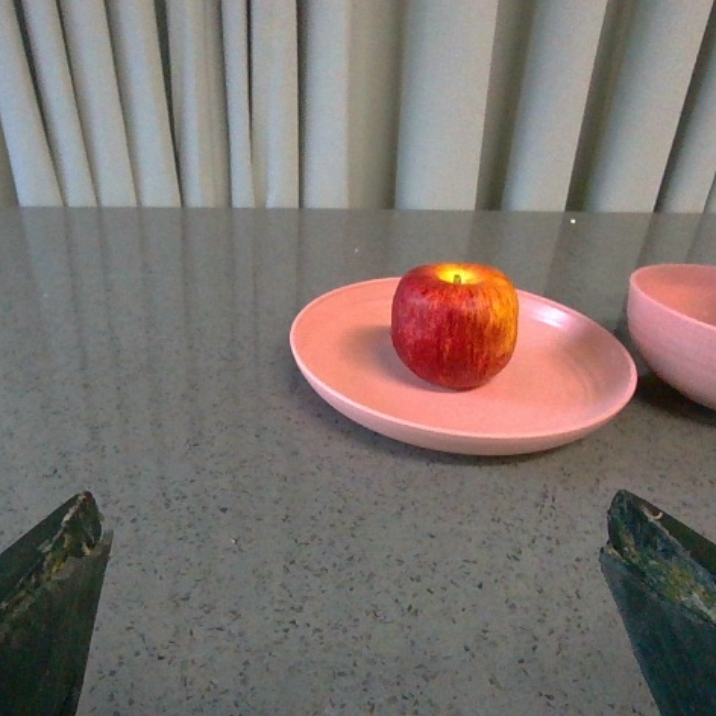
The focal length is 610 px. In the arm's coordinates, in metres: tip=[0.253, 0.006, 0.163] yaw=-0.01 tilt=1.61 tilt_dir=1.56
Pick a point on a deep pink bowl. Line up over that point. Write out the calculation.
Deep pink bowl: at (707, 336)
Where the gripper would land: below the image
Offset right in the image ≈ 0.199 m
Offset up in the image ≈ 0.191 m
Image right, in the arm's axes = (cos(yaw), sin(yaw)) = (cos(-0.01), sin(-0.01)) = (1.000, -0.010)
Image up, in the arm's axes = (-sin(yaw), cos(yaw)) = (0.010, 1.000)
Move = offset right × image right + offset up × image up = 0.199 × (1.000, -0.010) + 0.191 × (0.010, 1.000) = (0.201, 0.189) m
New position = tip + move = (0.253, 0.006) + (0.201, 0.189) = (0.454, 0.195) m
Distance to move = √(0.201² + 0.189²) = 0.276 m
Lined up before moving (within 0.02 m)? 0.276 ≥ 0.02, so no
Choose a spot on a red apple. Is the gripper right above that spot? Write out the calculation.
Red apple: at (455, 325)
Where the gripper would land: below the image
Offset right in the image ≈ 0.079 m
Offset up in the image ≈ 0.210 m
Image right, in the arm's axes = (cos(yaw), sin(yaw)) = (cos(-0.01), sin(-0.01)) = (1.000, -0.010)
Image up, in the arm's axes = (-sin(yaw), cos(yaw)) = (0.010, 1.000)
Move = offset right × image right + offset up × image up = 0.079 × (1.000, -0.010) + 0.210 × (0.010, 1.000) = (0.081, 0.209) m
New position = tip + move = (0.253, 0.006) + (0.081, 0.209) = (0.334, 0.215) m
Distance to move = √(0.081² + 0.209²) = 0.224 m
Lined up (within 0.02 m)? 0.224 ≥ 0.02, so no
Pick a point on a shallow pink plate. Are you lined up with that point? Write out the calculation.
Shallow pink plate: at (563, 387)
Where the gripper would land: below the image
Offset right in the image ≈ 0.151 m
Offset up in the image ≈ 0.224 m
Image right, in the arm's axes = (cos(yaw), sin(yaw)) = (cos(-0.01), sin(-0.01)) = (1.000, -0.010)
Image up, in the arm's axes = (-sin(yaw), cos(yaw)) = (0.010, 1.000)
Move = offset right × image right + offset up × image up = 0.151 × (1.000, -0.010) + 0.224 × (0.010, 1.000) = (0.153, 0.222) m
New position = tip + move = (0.253, 0.006) + (0.153, 0.222) = (0.406, 0.228) m
Distance to move = √(0.153² + 0.222²) = 0.270 m
Lined up (within 0.02 m)? 0.270 ≥ 0.02, so no
